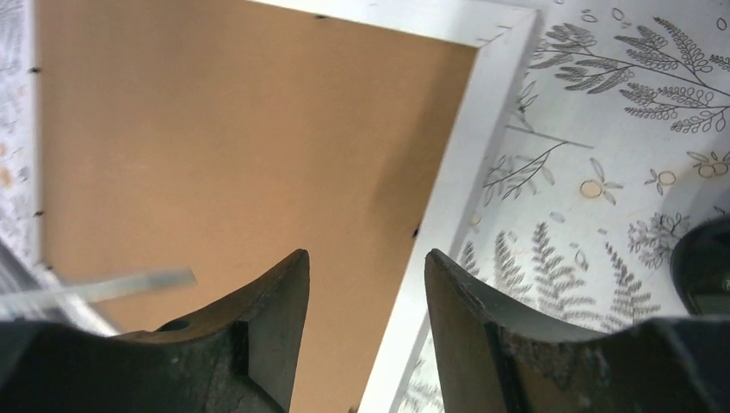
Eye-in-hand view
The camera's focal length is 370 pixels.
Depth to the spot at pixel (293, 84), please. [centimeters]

Approx. 22.3 cm

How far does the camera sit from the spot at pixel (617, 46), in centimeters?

Approx. 15.5 cm

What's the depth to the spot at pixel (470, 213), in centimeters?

Approx. 19.7 cm

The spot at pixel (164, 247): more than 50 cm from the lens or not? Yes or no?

No

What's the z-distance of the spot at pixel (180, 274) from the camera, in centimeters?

Approx. 30.1 cm

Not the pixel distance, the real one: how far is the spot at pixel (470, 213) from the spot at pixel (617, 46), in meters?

Approx. 0.097 m

